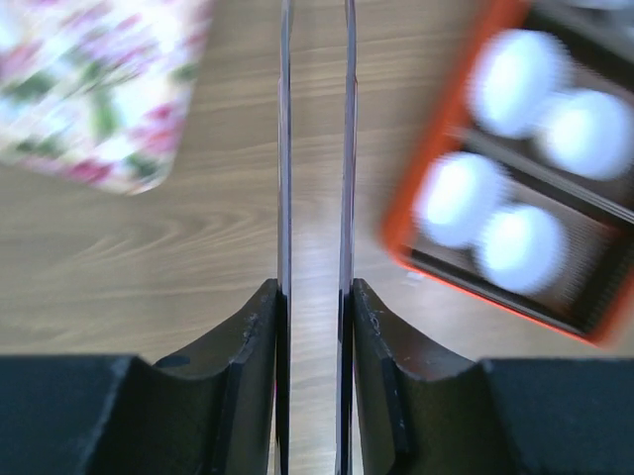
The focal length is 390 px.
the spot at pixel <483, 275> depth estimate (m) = 0.321
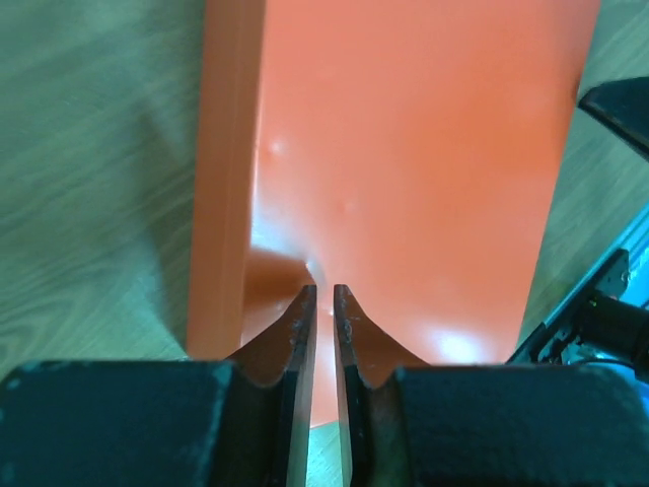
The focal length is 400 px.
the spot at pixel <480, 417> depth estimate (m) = 0.031
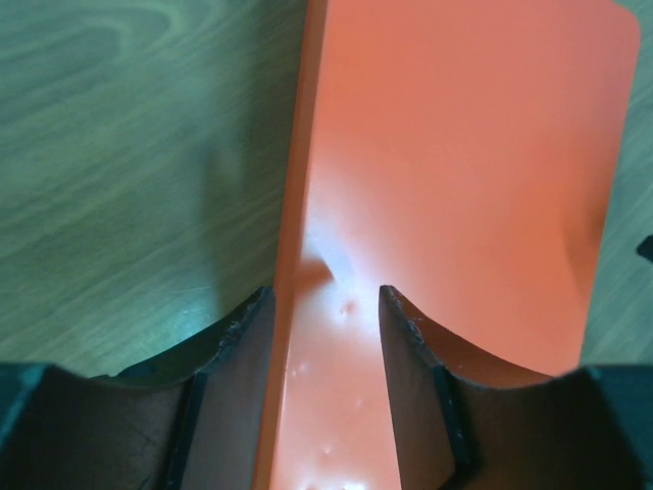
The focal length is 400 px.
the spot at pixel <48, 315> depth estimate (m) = 0.173
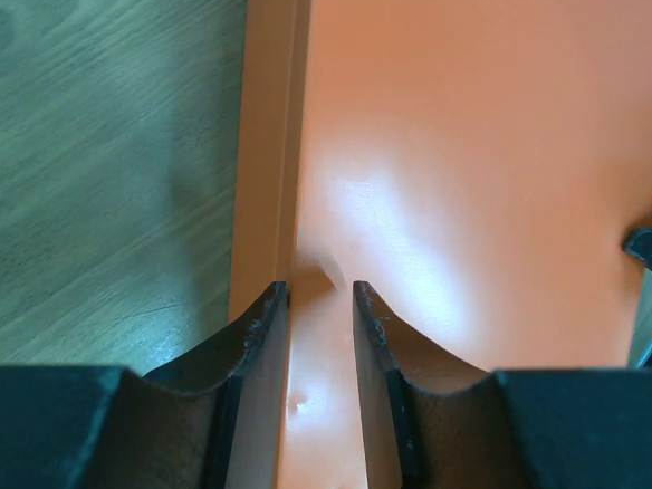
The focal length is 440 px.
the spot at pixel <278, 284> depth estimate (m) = 0.143
